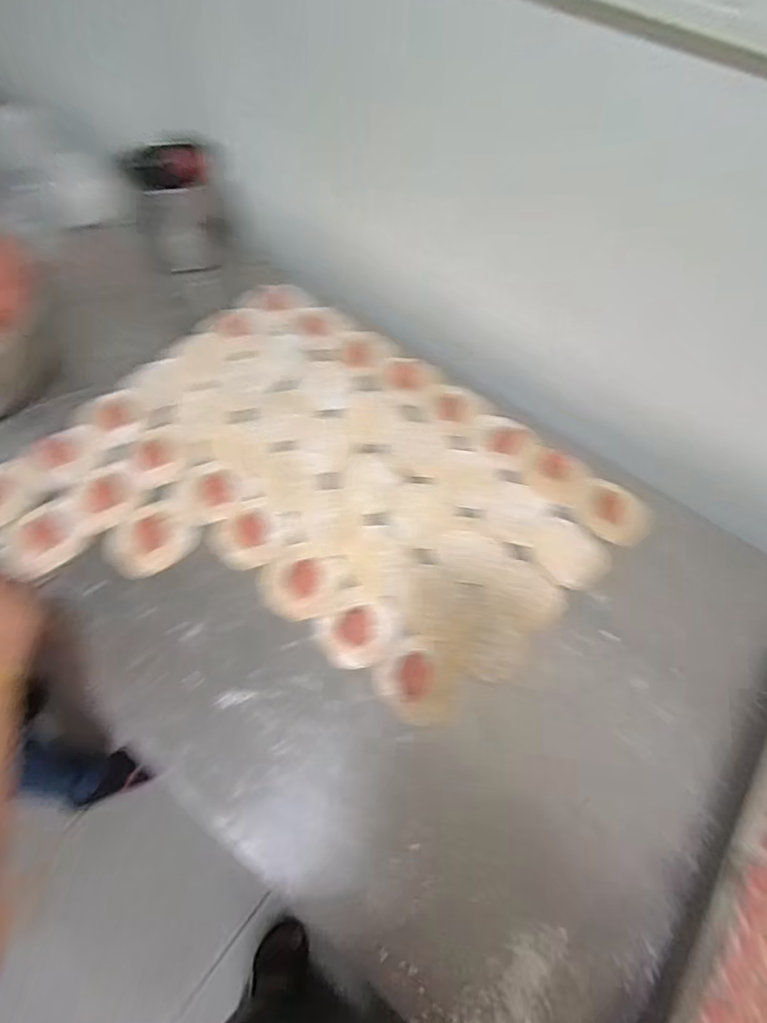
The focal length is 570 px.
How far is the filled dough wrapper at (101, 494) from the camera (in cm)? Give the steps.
Edge pixels: (77, 518), (133, 474)
Actual span: about 8.1 cm
Span in pixels = sqrt((133 - 77)^2 + (518 - 474)^2) = 71 px
Distance = focal length * actual span / span in pixels = 570 * 8.1 / 71 = 65.0 cm
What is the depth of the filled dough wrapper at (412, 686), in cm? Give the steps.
Edge pixels: (385, 656), (445, 714)
Actual span: about 8.3 cm
Span in pixels = sqrt((445 - 385)^2 + (714 - 656)^2) = 83 px
Distance = focal length * actual span / span in pixels = 570 * 8.3 / 83 = 57.0 cm
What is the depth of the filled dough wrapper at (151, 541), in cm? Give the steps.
Edge pixels: (118, 571), (184, 516)
Actual span: about 9.4 cm
Span in pixels = sqrt((184 - 118)^2 + (571 - 516)^2) = 86 px
Distance = focal length * actual span / span in pixels = 570 * 9.4 / 86 = 62.3 cm
